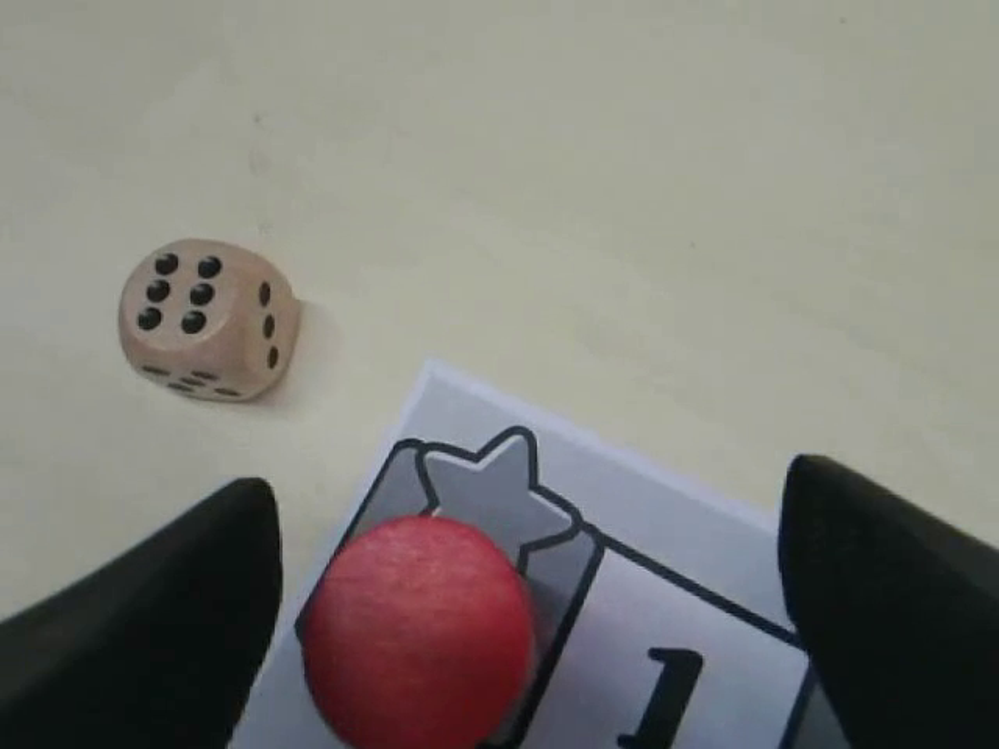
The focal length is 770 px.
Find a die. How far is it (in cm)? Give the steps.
Position in the image: (209, 312)
Edges: (121, 298), (293, 341)
Span in the image = √((293 − 121)² + (341 − 298)²) = 177 px
Physical span ≈ 3.8 cm
Distance = focal length × physical span ÷ span in the image = 770 × 3.8 ÷ 177 = 16.5 cm
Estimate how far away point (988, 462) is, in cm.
16.7
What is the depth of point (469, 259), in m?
0.20
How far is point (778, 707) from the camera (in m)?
0.15
